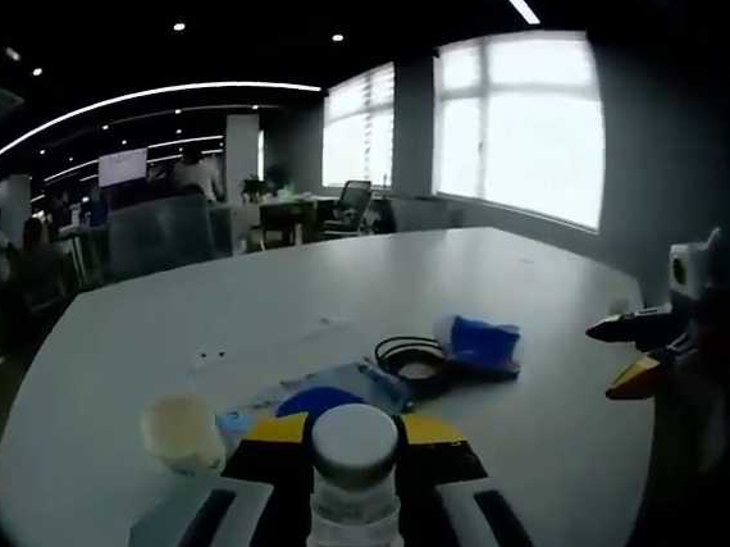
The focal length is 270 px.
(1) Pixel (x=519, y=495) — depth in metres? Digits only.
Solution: 0.17
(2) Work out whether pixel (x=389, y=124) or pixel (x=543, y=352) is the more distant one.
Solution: pixel (x=389, y=124)
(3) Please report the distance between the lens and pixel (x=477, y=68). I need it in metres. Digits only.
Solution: 1.98
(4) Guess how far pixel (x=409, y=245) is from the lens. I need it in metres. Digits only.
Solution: 1.01
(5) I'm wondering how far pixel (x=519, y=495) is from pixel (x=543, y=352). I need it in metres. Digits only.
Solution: 0.28
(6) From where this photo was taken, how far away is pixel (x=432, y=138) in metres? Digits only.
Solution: 2.67
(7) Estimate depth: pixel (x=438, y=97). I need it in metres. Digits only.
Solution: 2.48
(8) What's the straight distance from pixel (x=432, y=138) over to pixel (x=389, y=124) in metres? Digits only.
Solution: 0.83
